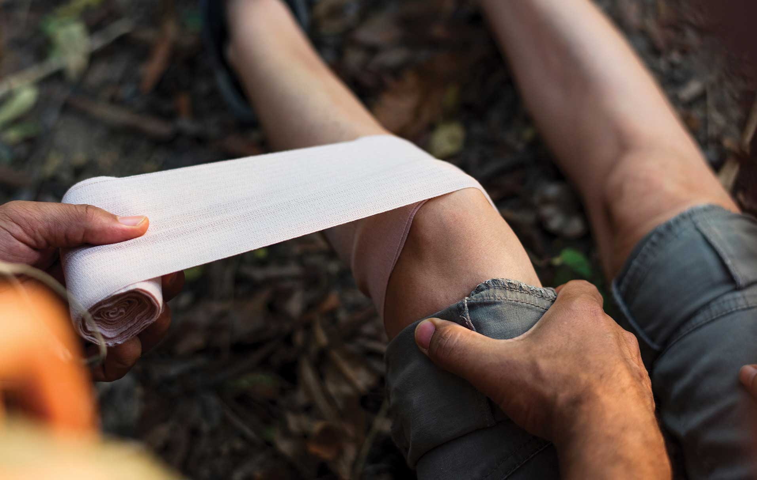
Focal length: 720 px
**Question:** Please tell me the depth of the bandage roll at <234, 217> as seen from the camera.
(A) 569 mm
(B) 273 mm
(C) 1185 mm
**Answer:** A

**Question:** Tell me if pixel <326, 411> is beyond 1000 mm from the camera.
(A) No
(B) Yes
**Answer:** A

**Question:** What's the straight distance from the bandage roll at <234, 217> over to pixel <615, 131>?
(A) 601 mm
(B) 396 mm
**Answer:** B

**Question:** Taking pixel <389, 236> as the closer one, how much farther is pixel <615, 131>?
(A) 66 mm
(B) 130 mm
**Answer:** B

